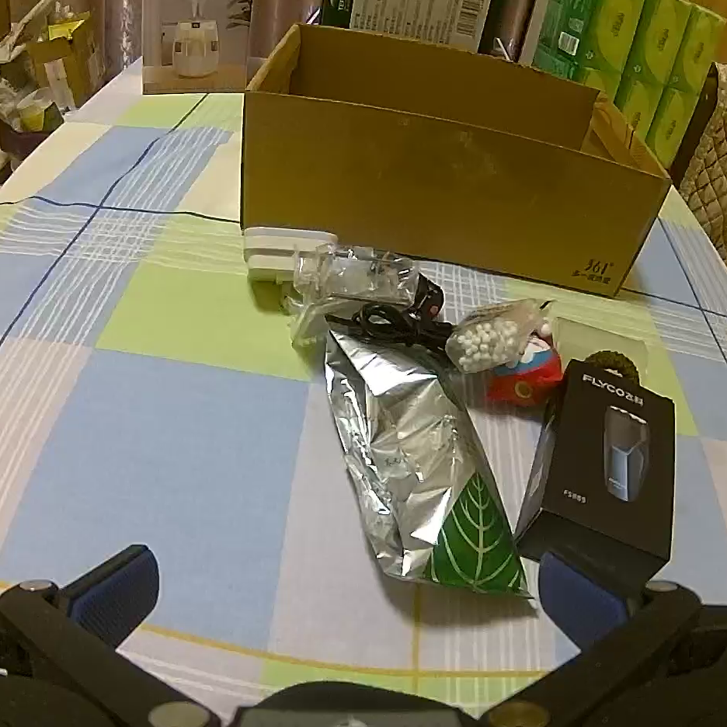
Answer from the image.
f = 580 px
Taking depth into account, what's the distance between the black Flyco shaver box near (596, 506) and the cardboard box near (436, 152)? In cm, please. Return JSON. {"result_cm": 27}
Taking depth into account, what's the distance between the foil pouch near (427, 495) and the green leaf near (474, 551)? In cm, please. Return JSON. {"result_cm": 4}
Quick one: depth of the foil pouch? In cm, please. Return JSON. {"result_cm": 27}
width check, the foil pouch vs 3 cm: is it wider
Return JSON. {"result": true}
Is it the green leaf or the cardboard box near (436, 152) that's closer to the camera? Return JSON. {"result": "green leaf"}
depth of the black Flyco shaver box near (596, 506)
In cm, please. Return JSON. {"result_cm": 28}
